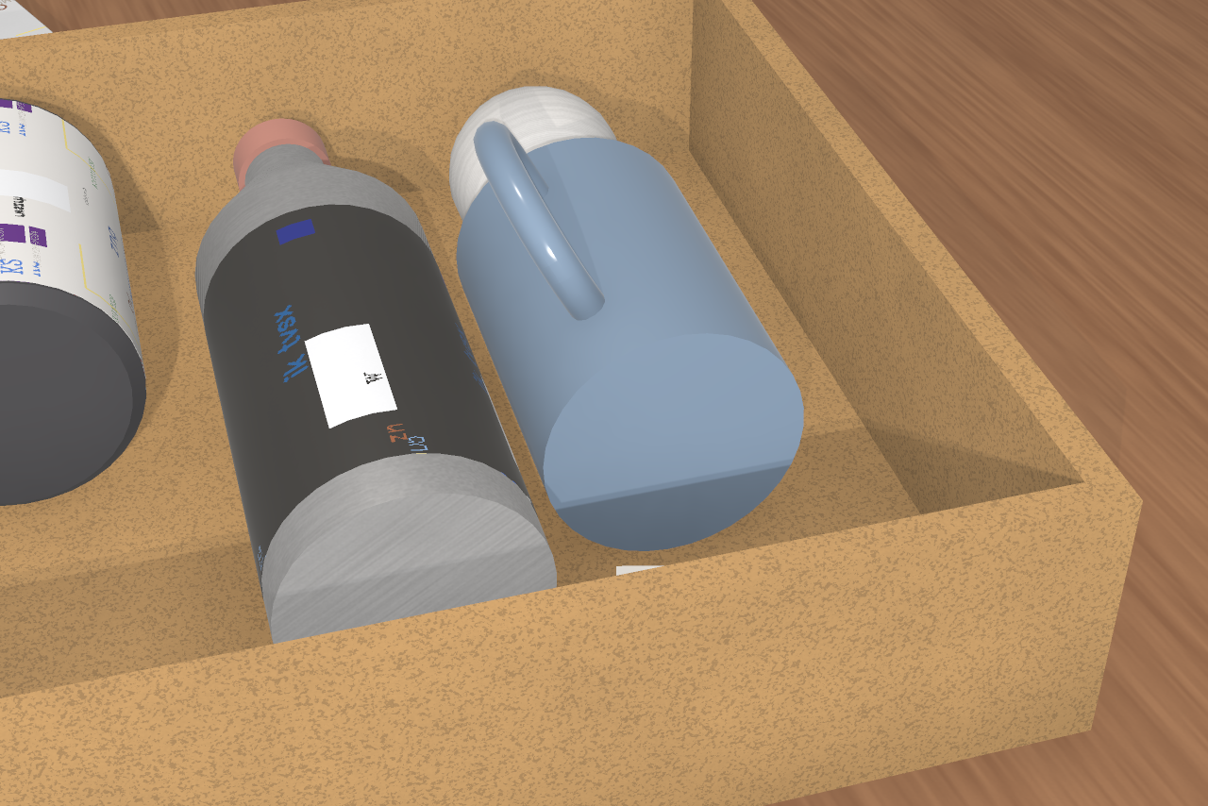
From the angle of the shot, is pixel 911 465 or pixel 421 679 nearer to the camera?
pixel 421 679

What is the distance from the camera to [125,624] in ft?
1.645

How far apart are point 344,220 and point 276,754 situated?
0.584 ft

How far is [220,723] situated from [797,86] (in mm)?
284

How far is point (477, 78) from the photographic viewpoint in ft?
2.136

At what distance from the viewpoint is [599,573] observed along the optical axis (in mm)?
517

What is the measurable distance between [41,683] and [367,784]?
116 millimetres

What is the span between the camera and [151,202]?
0.644 metres

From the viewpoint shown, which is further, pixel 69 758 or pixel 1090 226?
pixel 1090 226

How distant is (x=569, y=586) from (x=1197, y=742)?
17.2 cm

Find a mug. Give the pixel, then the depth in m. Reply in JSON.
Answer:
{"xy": [623, 344], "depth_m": 0.483}

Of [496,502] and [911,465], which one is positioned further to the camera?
[911,465]

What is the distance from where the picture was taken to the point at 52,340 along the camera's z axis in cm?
50.5

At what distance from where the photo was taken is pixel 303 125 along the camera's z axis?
0.613m

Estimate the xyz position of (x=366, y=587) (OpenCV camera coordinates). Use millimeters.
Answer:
(-55, 43, 449)

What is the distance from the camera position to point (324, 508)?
441mm

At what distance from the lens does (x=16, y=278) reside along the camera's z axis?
49.8 cm

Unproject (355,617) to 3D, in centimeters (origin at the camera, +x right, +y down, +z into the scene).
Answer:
(-5.9, 5.1, 45.4)
